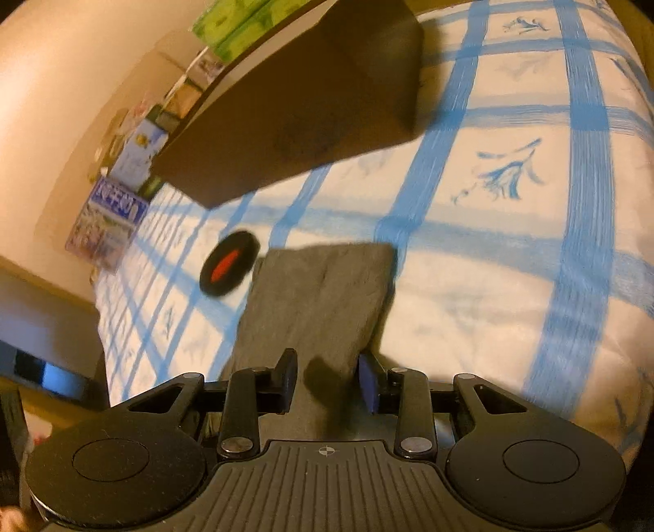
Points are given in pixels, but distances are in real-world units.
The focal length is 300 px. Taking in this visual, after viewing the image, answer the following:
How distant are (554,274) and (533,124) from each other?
0.111m

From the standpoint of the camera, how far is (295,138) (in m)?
0.252

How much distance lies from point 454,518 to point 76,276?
2.016 m

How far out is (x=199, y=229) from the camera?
436mm

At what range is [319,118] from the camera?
22.2 cm

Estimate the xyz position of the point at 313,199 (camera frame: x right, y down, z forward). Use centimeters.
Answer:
(-1.2, -7.5, 26.8)

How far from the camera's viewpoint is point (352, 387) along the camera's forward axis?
0.144m

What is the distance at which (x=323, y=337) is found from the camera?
0.166 metres

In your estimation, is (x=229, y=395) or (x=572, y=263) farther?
(x=572, y=263)

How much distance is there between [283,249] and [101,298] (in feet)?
3.541

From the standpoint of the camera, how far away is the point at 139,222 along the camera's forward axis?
908 millimetres

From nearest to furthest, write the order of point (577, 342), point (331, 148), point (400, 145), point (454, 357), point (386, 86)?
1. point (577, 342)
2. point (454, 357)
3. point (386, 86)
4. point (400, 145)
5. point (331, 148)

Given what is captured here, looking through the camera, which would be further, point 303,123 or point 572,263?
point 303,123

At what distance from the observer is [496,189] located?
15.4 cm

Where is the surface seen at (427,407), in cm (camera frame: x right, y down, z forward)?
(2.7, 3.3, 7.3)

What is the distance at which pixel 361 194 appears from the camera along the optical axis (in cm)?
22.9

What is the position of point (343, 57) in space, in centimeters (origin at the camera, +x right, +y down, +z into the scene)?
(1.1, -14.8, 16.1)

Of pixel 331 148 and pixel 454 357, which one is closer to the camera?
pixel 454 357

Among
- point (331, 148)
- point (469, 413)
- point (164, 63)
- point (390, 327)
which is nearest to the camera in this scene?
point (469, 413)

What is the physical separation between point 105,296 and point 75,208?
84.0 cm

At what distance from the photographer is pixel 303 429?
0.148m

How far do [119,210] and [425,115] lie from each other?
102.1 centimetres

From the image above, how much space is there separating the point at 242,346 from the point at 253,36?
599 mm
